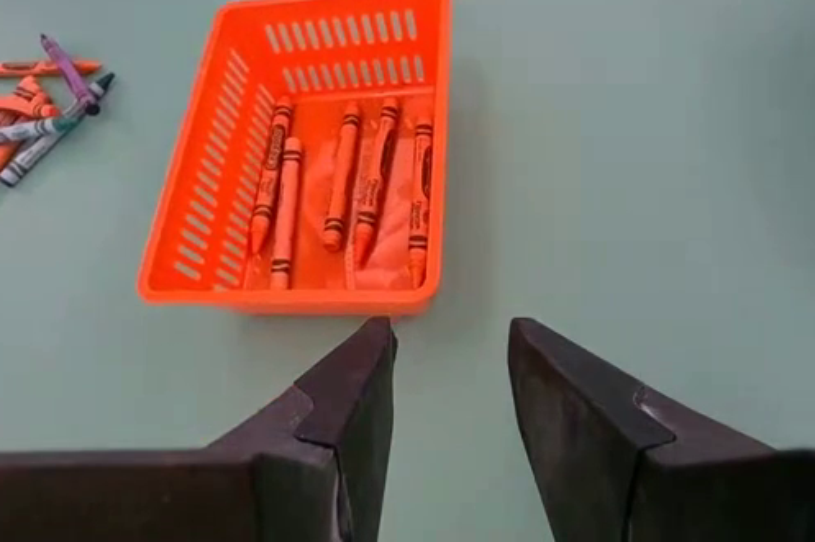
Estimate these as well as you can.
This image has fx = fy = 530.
Which way, and how far, should the hand shift sideways to be centered on the orange tray near (200, 198)?
A) left 10 cm B) right 10 cm

A)

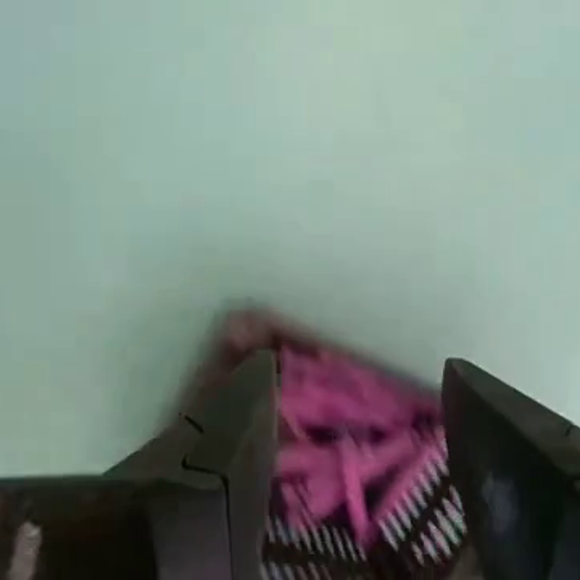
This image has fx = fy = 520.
Which way, and how far, should the hand shift sideways to be centered on the black tray near (432, 519)?
A) left 4 cm B) right 4 cm

B)

